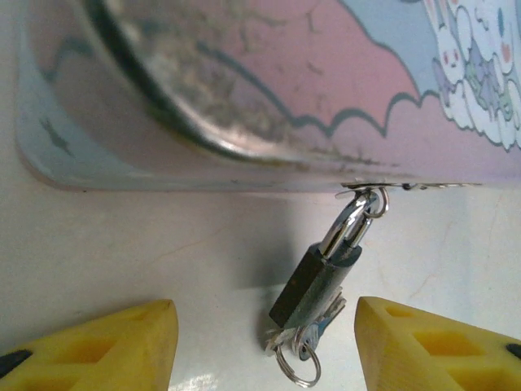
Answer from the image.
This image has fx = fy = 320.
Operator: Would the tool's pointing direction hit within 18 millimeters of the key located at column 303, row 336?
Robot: No
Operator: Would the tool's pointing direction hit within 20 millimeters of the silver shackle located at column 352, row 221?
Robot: No
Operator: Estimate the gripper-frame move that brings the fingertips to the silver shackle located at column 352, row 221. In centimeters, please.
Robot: Right by 2.5 centimeters; up by 2.3 centimeters; forward by 1.3 centimeters
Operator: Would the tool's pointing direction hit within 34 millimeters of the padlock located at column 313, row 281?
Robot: Yes
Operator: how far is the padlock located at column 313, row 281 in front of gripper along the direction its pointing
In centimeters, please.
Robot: 1.0 centimeters
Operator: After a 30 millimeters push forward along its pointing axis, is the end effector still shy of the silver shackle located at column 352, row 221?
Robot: No
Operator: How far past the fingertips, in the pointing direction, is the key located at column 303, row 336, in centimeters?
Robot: 1.6 centimeters
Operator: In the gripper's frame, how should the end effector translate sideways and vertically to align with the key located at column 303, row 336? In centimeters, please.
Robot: Right by 1.4 centimeters; down by 3.0 centimeters
